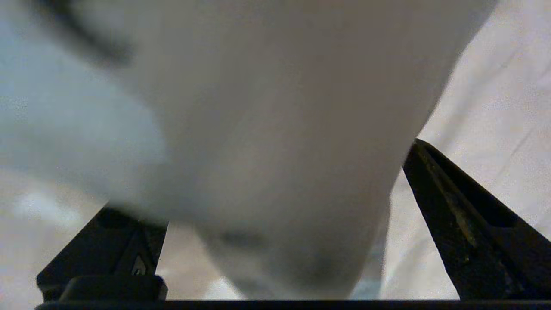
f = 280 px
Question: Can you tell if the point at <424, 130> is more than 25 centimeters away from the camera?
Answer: no

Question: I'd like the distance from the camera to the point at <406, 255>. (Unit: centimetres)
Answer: 17.8

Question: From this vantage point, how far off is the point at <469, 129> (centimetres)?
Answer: 19.8

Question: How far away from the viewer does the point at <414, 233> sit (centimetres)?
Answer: 18.0

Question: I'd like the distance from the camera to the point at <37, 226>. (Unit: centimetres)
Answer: 10.5

